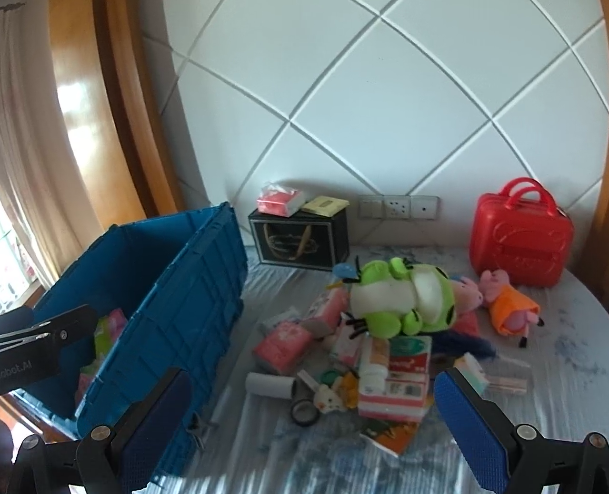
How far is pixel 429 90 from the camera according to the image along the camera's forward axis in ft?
2.243

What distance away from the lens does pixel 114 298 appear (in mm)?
699

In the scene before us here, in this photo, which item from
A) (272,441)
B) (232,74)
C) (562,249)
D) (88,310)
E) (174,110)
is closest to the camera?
(88,310)

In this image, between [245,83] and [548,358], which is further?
[245,83]

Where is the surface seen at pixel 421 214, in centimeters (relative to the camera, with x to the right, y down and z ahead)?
(36.8, -11.2, 88.1)

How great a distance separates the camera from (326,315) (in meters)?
0.631

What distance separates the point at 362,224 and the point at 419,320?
21.11 inches

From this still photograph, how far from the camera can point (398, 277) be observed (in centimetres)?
52.8

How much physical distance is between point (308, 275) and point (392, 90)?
604 millimetres

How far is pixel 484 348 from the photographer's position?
48.4 cm

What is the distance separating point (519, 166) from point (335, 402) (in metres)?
0.847

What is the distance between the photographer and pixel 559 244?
0.564 meters

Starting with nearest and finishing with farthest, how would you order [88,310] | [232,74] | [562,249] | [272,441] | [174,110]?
1. [88,310]
2. [272,441]
3. [562,249]
4. [232,74]
5. [174,110]

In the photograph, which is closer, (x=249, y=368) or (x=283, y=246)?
(x=249, y=368)

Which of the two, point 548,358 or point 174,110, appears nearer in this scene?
point 548,358

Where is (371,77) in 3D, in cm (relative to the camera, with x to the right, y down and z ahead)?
(18.0, -48.1, 70.9)

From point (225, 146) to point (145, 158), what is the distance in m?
0.287

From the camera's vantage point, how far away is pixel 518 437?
0.054m

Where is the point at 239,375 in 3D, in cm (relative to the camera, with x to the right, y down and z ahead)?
(-14.9, 28.7, 60.7)

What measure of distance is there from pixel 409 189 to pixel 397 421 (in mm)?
665

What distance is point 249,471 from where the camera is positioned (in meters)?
0.410

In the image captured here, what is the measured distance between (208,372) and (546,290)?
0.921 meters

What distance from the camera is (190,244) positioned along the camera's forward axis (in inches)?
20.55
